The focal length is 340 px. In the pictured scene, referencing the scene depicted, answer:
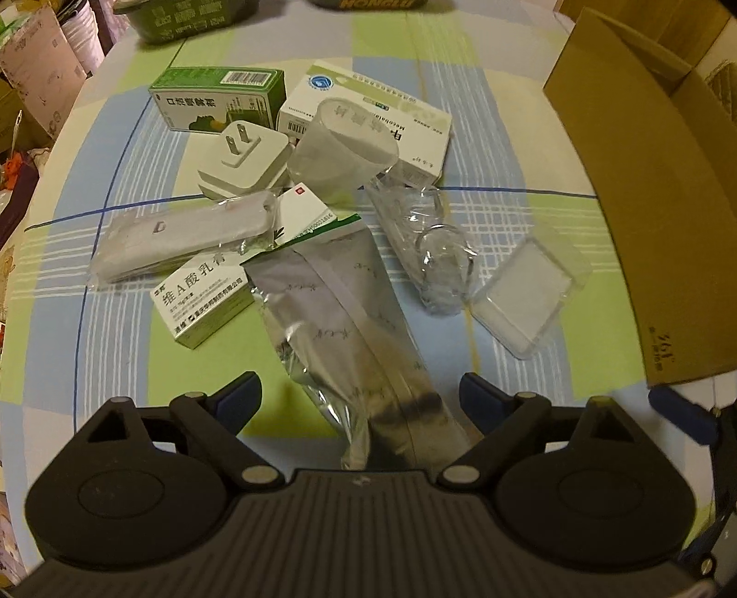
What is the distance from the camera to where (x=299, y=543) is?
0.147ft

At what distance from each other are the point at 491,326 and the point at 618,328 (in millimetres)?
126

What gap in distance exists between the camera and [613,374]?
0.218 m

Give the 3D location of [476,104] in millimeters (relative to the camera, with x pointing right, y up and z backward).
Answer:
(114, 196, -289)

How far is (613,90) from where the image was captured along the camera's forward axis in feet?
0.645

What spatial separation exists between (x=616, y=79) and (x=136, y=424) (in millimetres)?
375

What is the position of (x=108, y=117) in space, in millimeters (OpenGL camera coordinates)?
(-291, 212, -271)

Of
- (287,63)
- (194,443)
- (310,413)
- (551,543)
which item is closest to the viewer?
(551,543)

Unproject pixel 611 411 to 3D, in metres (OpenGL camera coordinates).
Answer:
(0.072, -0.032, -0.076)

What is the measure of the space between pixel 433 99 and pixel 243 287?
0.248 m

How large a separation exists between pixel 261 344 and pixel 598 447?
197mm

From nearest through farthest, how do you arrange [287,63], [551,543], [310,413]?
1. [551,543]
2. [310,413]
3. [287,63]

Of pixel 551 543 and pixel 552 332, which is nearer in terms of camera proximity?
pixel 551 543

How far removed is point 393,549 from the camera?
0.044 metres

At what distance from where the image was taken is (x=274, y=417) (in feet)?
0.670

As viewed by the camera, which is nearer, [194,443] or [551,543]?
[551,543]

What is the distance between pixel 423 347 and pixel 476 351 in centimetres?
3.7

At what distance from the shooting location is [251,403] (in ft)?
0.409

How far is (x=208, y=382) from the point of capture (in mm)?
208

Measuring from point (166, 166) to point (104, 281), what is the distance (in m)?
0.114

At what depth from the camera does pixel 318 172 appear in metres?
0.220

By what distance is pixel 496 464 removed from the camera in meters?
0.063

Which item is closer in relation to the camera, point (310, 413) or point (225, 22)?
point (310, 413)
